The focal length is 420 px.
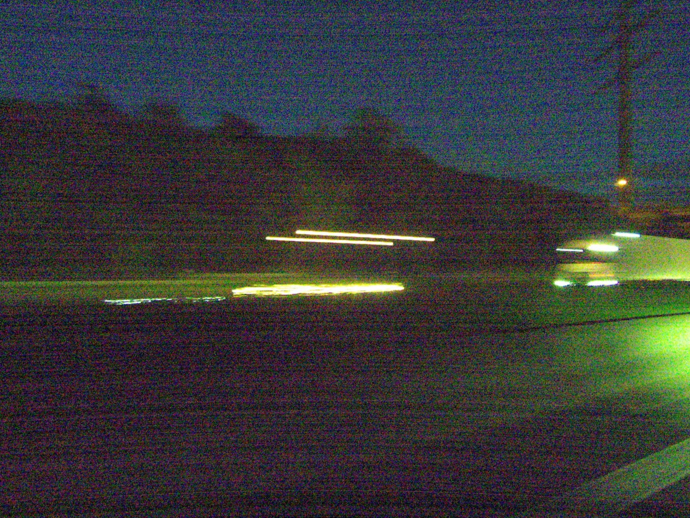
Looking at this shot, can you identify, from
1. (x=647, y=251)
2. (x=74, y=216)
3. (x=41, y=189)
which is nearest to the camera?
(x=41, y=189)

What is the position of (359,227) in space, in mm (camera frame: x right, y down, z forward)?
(1121, -2369, 33086)

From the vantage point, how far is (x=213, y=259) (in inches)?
1017

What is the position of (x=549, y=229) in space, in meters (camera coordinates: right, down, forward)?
(23.46, -3.22, 49.67)

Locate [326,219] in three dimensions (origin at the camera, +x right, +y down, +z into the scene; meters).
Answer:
(-1.40, -2.81, 31.08)

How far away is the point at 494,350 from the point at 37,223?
2400 centimetres

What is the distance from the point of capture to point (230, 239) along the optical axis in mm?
25750

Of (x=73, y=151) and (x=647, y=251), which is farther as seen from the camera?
(x=73, y=151)

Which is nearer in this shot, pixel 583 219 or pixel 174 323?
pixel 174 323

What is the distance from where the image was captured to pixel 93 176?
2995 centimetres

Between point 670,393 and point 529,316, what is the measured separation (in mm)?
2004

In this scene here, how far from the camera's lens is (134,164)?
3389 cm

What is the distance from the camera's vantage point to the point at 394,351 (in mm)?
3520

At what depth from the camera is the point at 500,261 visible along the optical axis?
1091 cm

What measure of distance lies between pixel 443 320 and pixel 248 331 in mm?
1963

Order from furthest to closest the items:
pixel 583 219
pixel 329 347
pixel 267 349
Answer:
pixel 583 219
pixel 329 347
pixel 267 349

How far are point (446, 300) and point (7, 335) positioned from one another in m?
3.62

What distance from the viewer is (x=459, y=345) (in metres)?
3.93

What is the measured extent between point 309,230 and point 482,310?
24.5m

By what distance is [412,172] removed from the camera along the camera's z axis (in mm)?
39473

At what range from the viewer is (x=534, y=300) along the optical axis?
5233mm

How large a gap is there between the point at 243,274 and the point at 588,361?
2263cm

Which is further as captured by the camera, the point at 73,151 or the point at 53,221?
the point at 73,151
